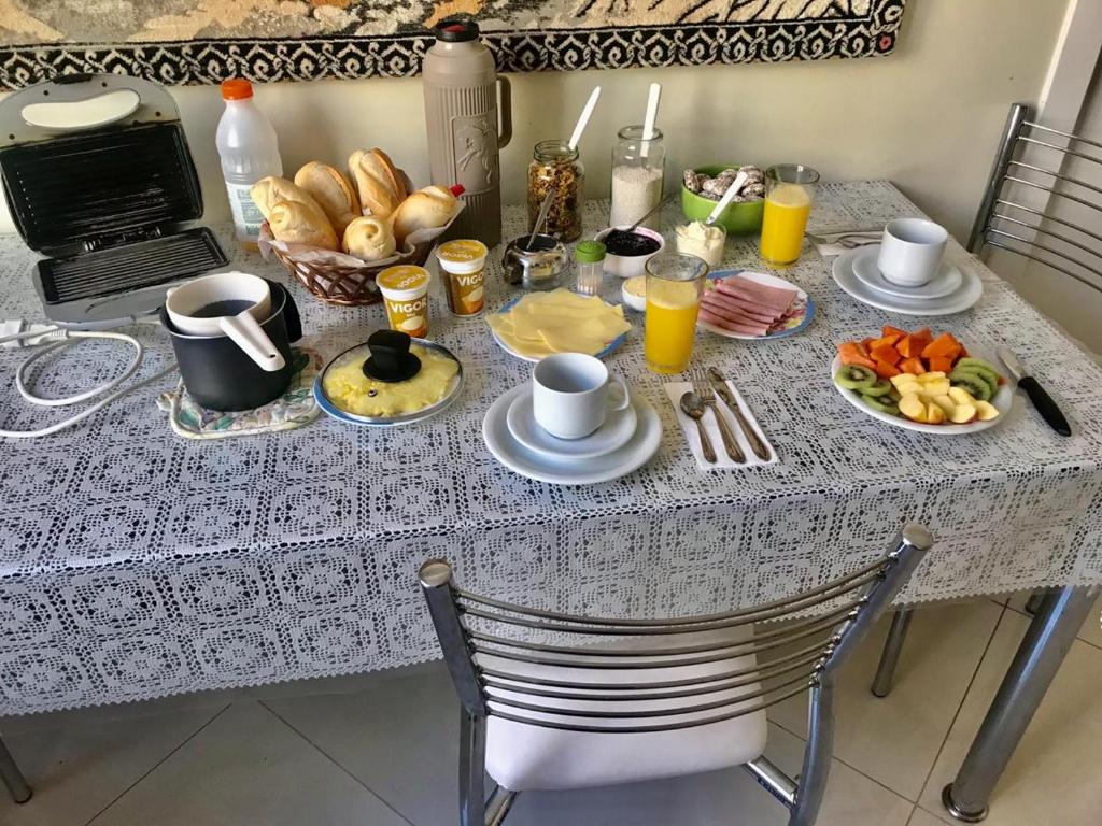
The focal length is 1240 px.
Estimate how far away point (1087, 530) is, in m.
1.43
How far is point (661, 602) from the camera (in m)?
1.41
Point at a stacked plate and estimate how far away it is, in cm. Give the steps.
Location: (568, 454)
Opposite edges: (483, 437), (657, 447)
Apparent size = sqrt((657 - 483)**2 + (447 - 437)**2) = 174 px
True size ~ 19.4 cm
Depth = focal length * true size / apparent size = 1240 * 19.4 / 174 = 138.3 cm
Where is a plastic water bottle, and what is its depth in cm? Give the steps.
Location: (245, 156)
Opposite edges: (241, 80), (250, 246)
Apparent size = sqrt((250 - 241)**2 + (246 - 80)**2) = 166 px
True size ~ 23.5 cm
Depth = focal length * true size / apparent size = 1240 * 23.5 / 166 = 175.5 cm
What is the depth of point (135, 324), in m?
1.63
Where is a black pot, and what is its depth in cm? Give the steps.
Location: (231, 362)
Opposite edges: (184, 385), (301, 330)
Apparent size = sqrt((301 - 184)**2 + (385 - 330)**2) = 129 px
True size ~ 14.8 cm
Depth = focal length * true size / apparent size = 1240 * 14.8 / 129 = 142.3 cm
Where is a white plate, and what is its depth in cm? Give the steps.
Location: (935, 428)
Opposite edges: (830, 382), (1006, 413)
Apparent size = sqrt((1006 - 830)**2 + (413 - 382)**2) = 179 px
True size ~ 20.8 cm
Depth = focal length * true size / apparent size = 1240 * 20.8 / 179 = 144.1 cm
